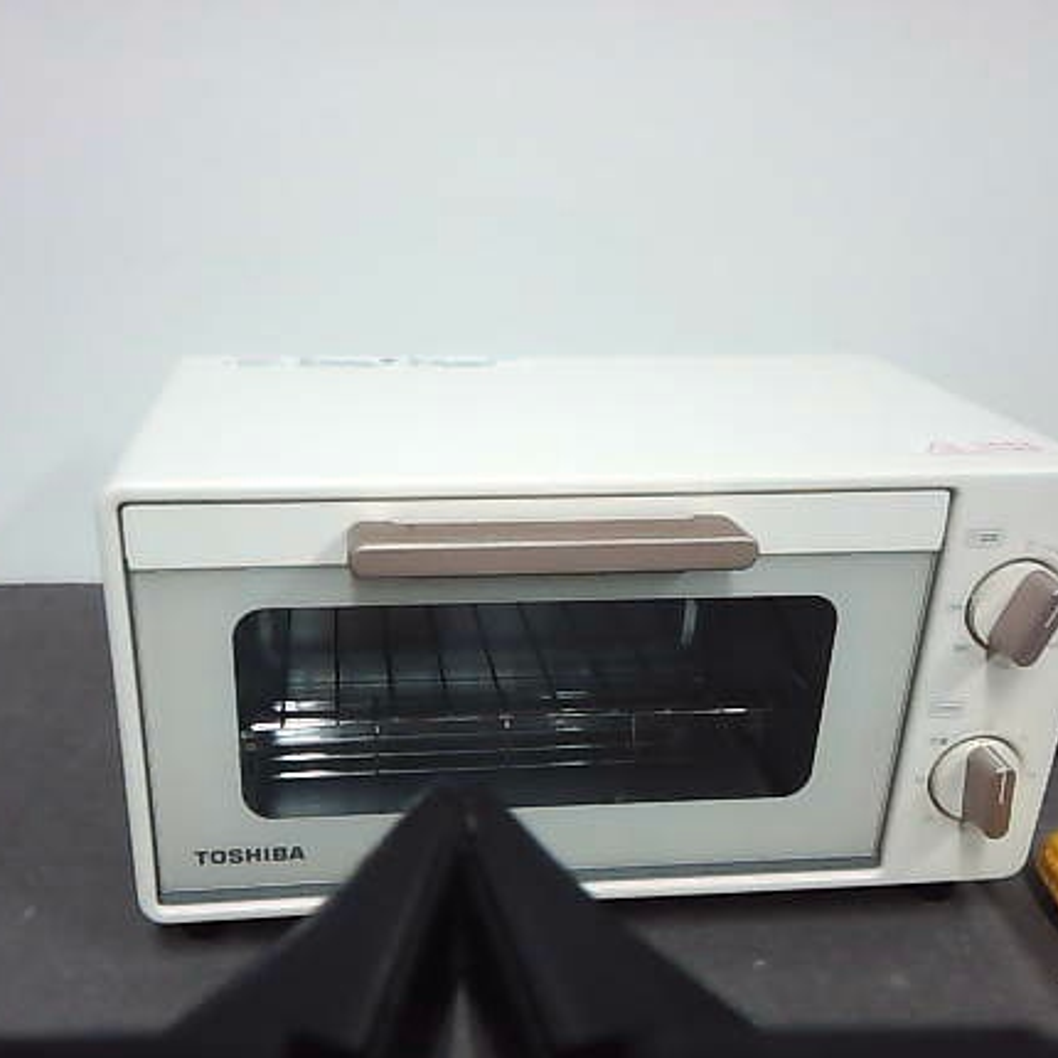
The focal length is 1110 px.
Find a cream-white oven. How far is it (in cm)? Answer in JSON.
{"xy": [823, 596], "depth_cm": 40.8}
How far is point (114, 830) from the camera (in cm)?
52.9
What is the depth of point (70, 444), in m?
0.773
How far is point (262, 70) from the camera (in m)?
0.692
